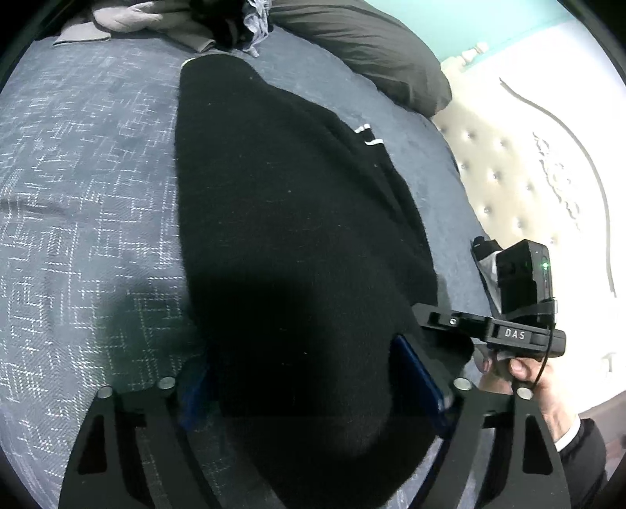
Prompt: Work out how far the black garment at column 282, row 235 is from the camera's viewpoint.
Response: 112mm.

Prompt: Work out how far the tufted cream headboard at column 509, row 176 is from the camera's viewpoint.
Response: 594mm.

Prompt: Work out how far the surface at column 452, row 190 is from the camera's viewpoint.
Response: 611mm.

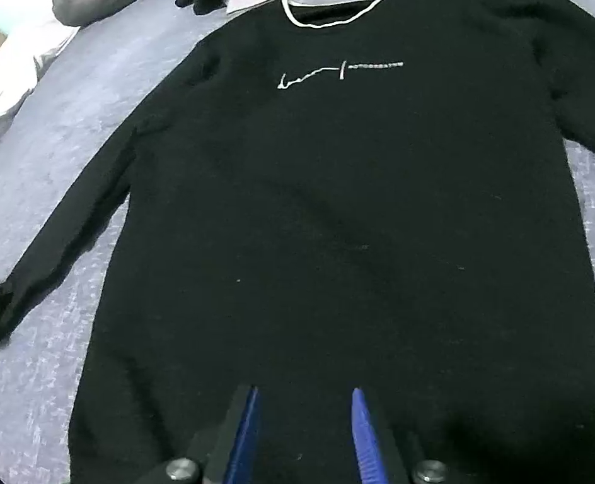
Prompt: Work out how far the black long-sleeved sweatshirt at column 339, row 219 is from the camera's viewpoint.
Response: 270mm.

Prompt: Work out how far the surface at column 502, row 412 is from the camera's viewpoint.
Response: 170mm.

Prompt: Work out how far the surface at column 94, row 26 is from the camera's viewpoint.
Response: 963mm.

